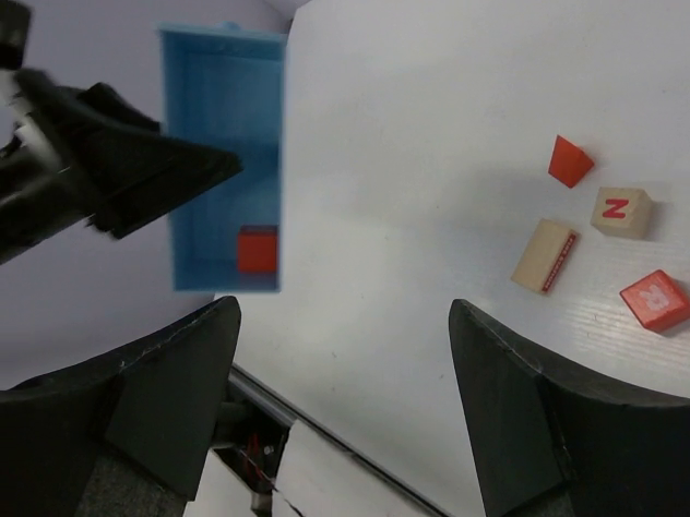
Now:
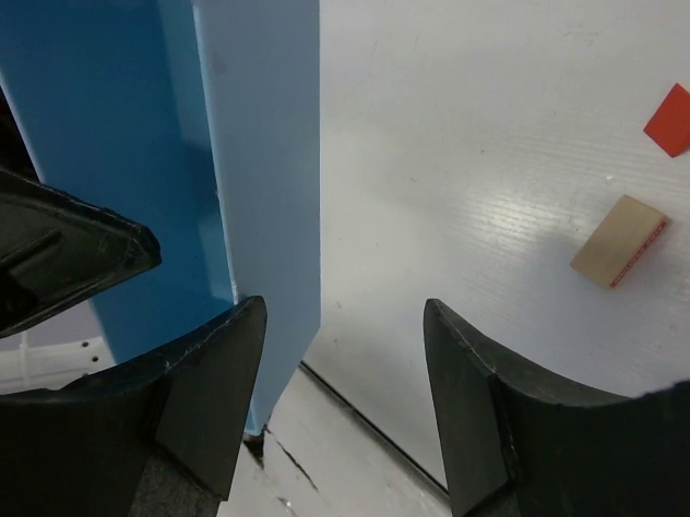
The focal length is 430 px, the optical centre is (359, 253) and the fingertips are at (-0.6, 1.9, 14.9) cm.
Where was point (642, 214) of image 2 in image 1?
[555, 231]
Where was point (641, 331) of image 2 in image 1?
[571, 323]
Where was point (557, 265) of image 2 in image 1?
[502, 281]
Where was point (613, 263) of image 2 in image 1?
[541, 272]
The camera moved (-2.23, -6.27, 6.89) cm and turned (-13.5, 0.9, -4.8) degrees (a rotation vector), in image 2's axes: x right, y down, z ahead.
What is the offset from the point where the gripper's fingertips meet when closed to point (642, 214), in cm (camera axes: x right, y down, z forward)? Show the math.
Match in image 1: (555, 231)
Lens distortion: small
Corrected for the turn = (555, 231) rotated by (13.5, -0.9, 4.8) degrees = (559, 144)
Shift in x = 559 - 642 = -83 px
Pixels from centre = 559 - 359 = 200 px
Depth = (focal length * move right - pixels from centre * move ahead) / shift = (430 * (-2.23) - 200 * 6.89) / (-83) = (-958.9 - 1378) / (-83) = -2336.9 / (-83) = 28.2 cm
Right of the camera ≈ 18.8 cm
Down from the camera ≈ -2.6 cm
Offset = (right, down, depth) - fingertips = (18.8, -2.6, 28.2) - (-0.6, 1.9, 14.9) = (19.4, -4.5, 13.3) cm
Would the fingertips close on that exact spot? no
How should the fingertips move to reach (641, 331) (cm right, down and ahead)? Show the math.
Match in image 1: (571, 323)
Lens distortion: small
Corrected for the turn = (571, 323) rotated by (13.5, -0.9, 4.8) degrees = (557, 238)
Shift in y = 238 - 331 = -93 px
Pixels from centre = 238 - 253 = -15 px
Depth = (focal length * move down - pixels from centre * move ahead) / shift = (430 * (-6.27) - (-15) * 6.89) / (-93) = (-2696.1 - (-103.35)) / (-93) = -2592.75 / (-93) = 27.9 cm
Right of the camera ≈ 18.5 cm
Down from the camera ≈ 5.1 cm
Offset = (right, down, depth) - fingertips = (18.5, 5.1, 27.9) - (-0.6, 1.9, 14.9) = (19.1, 3.2, 13.0) cm
Would the fingertips close on that exact spot? no
